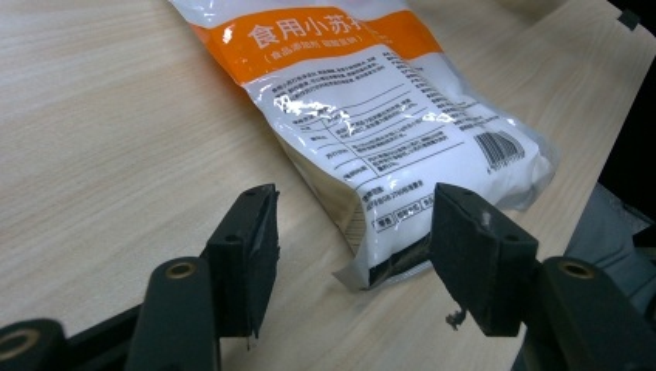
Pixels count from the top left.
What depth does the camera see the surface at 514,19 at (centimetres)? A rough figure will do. About 30 cm.
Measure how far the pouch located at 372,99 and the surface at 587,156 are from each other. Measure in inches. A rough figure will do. roughly 7 in
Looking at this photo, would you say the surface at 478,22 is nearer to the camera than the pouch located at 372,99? no
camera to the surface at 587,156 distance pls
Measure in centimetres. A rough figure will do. I'd say 23 cm.
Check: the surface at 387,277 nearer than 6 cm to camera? no
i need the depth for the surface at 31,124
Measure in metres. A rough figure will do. The camera is 0.12 m from the surface at 31,124.
